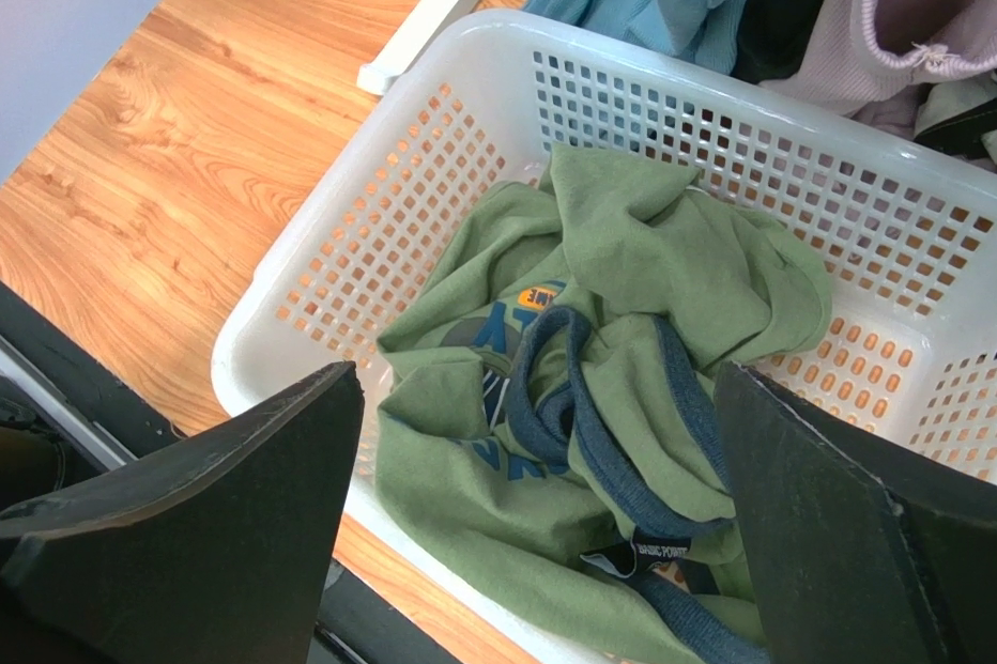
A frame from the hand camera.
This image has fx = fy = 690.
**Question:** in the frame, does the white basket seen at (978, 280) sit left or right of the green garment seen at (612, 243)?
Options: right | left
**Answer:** right

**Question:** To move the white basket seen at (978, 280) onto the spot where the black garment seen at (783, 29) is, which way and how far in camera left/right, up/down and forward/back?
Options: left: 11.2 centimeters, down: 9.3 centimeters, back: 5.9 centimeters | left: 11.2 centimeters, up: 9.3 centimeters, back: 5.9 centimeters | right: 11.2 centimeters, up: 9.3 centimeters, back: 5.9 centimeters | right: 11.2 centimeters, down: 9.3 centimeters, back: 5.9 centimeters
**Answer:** left: 11.2 centimeters, up: 9.3 centimeters, back: 5.9 centimeters

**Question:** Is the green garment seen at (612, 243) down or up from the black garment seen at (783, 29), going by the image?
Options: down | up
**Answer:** down

